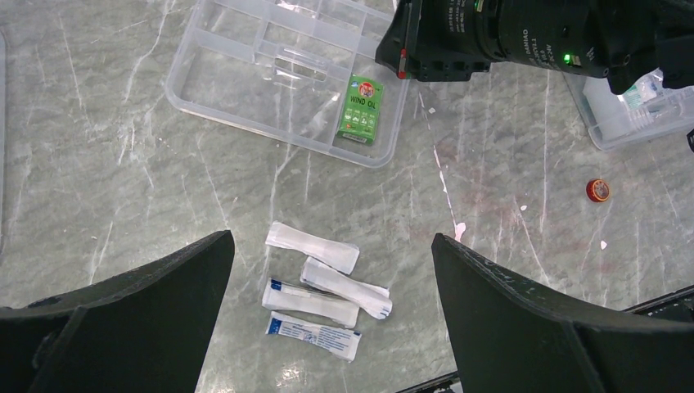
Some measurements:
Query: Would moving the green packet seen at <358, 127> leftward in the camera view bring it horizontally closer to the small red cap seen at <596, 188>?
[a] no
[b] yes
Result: a
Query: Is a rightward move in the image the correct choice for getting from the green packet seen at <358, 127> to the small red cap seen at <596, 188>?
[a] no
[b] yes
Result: b
